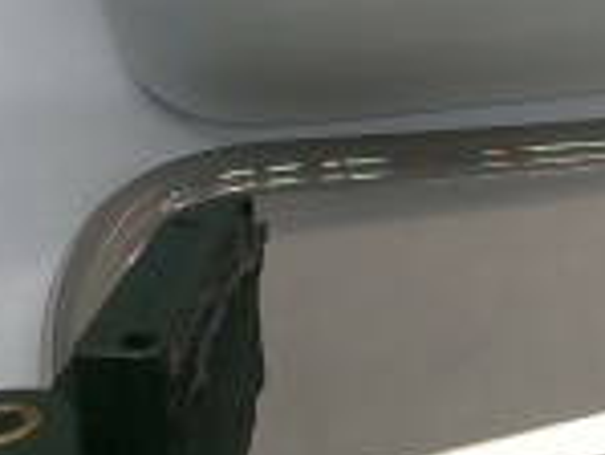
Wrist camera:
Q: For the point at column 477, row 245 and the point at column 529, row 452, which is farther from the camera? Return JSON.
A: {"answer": "point at column 477, row 245"}
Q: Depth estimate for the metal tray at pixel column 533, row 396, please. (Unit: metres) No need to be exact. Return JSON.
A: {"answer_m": 0.15}
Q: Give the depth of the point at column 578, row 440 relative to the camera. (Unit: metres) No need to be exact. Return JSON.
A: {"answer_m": 0.15}
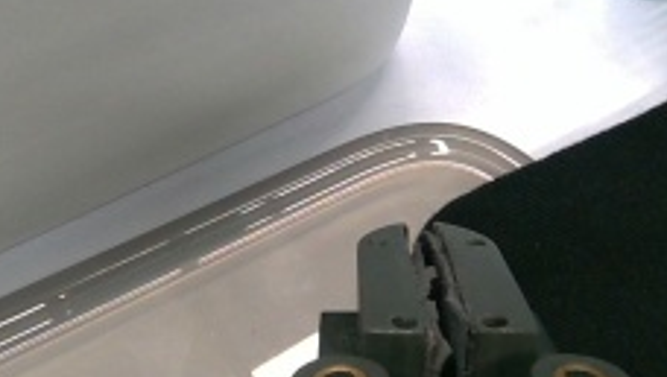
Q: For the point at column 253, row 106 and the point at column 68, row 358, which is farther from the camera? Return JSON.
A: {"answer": "point at column 253, row 106"}
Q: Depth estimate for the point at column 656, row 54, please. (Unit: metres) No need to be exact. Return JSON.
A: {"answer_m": 0.19}
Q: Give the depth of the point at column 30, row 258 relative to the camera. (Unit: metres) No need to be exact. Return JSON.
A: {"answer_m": 0.14}
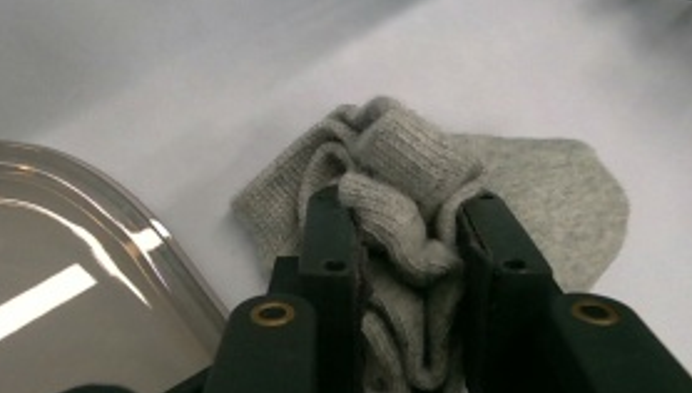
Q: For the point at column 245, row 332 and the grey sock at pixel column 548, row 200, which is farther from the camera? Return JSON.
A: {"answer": "grey sock at pixel column 548, row 200"}
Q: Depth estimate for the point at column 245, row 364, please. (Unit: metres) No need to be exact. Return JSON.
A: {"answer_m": 0.06}
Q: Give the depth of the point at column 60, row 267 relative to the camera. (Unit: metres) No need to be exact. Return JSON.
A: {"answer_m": 0.10}
